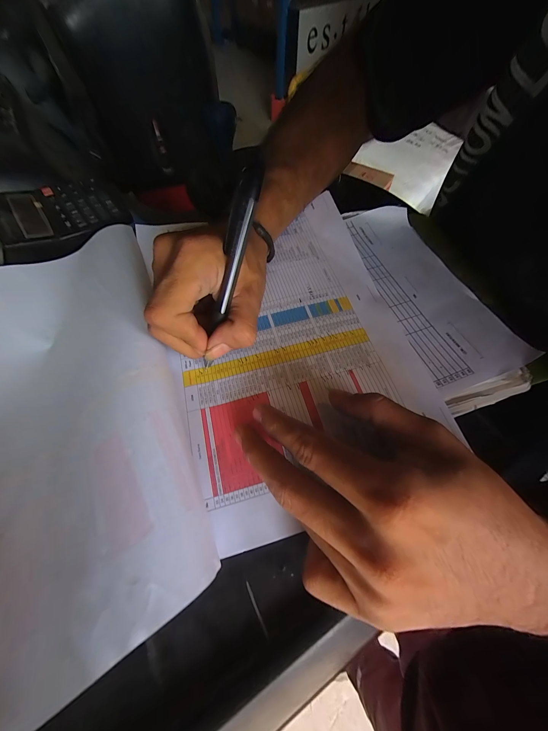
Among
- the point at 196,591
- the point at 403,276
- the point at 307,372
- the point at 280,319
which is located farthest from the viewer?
the point at 403,276

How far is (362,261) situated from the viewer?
0.254 m

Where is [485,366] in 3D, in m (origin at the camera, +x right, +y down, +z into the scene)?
(0.163, 0.001, 0.197)

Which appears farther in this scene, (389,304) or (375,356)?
(389,304)

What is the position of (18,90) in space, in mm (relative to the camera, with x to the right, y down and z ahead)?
(-395, -424, 393)

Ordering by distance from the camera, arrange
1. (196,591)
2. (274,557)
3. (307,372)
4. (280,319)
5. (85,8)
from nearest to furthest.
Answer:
(196,591), (274,557), (307,372), (280,319), (85,8)

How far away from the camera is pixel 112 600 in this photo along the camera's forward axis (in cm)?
10.8

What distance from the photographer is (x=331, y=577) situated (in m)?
0.127

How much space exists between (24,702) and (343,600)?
0.494 feet

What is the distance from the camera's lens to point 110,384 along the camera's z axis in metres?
0.158

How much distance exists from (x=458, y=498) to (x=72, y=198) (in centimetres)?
42.0

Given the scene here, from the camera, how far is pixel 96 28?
1.626ft

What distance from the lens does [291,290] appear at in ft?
0.770

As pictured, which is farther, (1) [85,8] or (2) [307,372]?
(1) [85,8]

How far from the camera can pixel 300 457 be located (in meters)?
0.135

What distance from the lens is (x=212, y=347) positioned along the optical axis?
17.5 cm

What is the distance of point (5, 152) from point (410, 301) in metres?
0.460

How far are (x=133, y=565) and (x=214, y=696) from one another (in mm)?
79

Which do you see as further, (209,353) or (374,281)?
(374,281)

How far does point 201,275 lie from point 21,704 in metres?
0.221

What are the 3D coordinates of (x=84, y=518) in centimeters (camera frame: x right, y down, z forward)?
(-9.8, 7.9, 13.2)

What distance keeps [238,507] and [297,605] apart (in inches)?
2.29

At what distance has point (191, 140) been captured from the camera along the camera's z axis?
784mm
